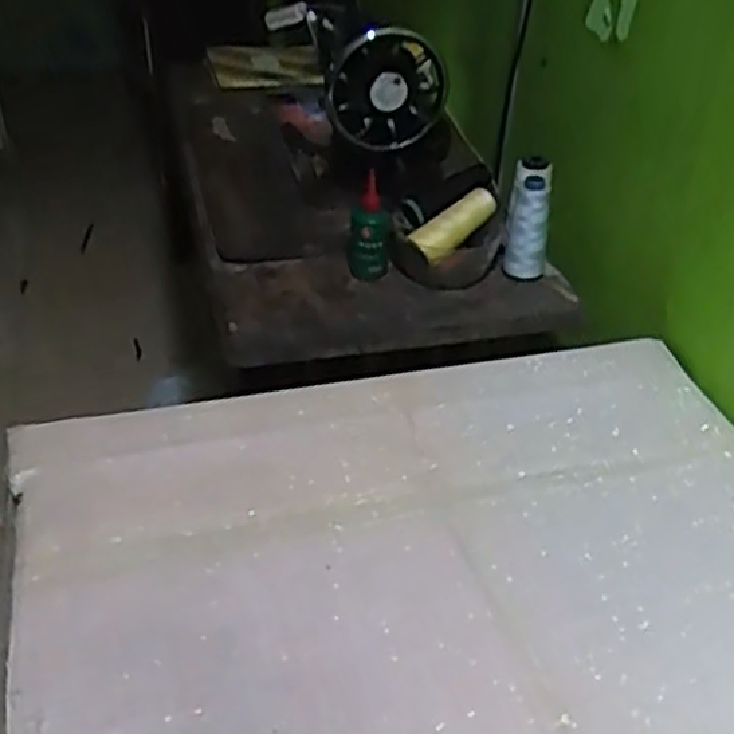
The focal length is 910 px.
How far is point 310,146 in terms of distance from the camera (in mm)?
1237

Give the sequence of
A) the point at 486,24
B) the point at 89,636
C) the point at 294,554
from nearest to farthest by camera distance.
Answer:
the point at 89,636 < the point at 294,554 < the point at 486,24

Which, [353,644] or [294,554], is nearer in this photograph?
[353,644]

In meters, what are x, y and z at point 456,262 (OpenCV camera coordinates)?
(0.095, -0.111, 0.963)

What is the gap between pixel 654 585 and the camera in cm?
65.8

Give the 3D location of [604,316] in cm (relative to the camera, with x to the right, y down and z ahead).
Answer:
(24.5, -5.3, 93.5)

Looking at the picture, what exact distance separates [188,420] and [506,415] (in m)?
0.275

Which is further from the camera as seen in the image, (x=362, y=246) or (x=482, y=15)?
(x=482, y=15)

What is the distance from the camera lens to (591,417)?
2.629 ft

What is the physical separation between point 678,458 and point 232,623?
390 mm

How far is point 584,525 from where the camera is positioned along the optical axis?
70.6 centimetres

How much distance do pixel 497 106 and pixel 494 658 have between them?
2.314ft

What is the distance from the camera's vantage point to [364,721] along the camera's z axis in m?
0.572

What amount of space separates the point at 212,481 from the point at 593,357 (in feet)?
1.239

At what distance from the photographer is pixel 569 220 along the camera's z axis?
983mm

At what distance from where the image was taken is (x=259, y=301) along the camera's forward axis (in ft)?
3.116

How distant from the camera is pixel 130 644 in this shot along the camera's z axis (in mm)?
608

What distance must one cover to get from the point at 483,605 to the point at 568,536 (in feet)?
0.314

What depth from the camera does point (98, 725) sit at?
563 mm

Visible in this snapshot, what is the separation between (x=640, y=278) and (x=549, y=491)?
0.281 metres

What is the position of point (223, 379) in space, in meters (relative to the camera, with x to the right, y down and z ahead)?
(-0.139, 0.012, 0.891)

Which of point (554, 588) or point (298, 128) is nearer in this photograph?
point (554, 588)

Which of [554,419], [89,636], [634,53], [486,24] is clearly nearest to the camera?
[89,636]
